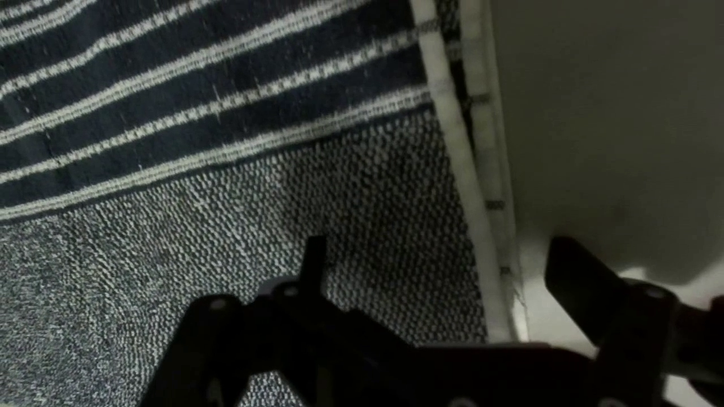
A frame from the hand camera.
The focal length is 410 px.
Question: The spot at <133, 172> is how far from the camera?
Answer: ~19.6 cm

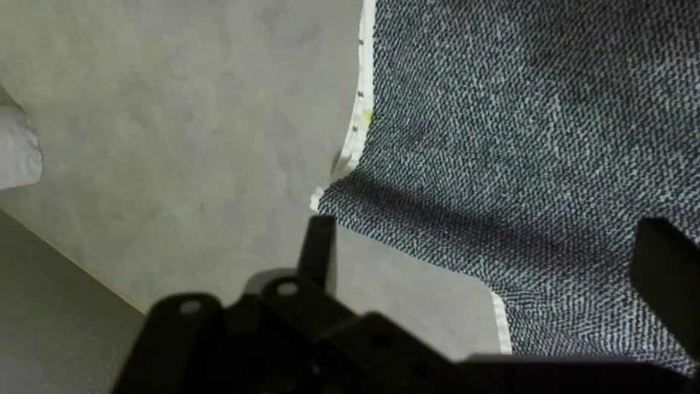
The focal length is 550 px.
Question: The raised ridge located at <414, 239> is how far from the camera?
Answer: ~37.3 cm

